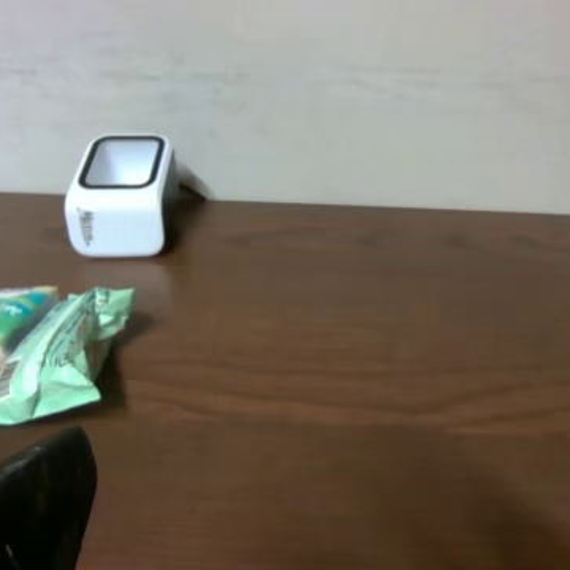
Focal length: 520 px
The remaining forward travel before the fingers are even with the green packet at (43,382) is 17.4 cm.
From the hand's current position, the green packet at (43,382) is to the left.
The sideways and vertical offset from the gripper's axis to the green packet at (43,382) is 17.8 cm left and 10.5 cm down.
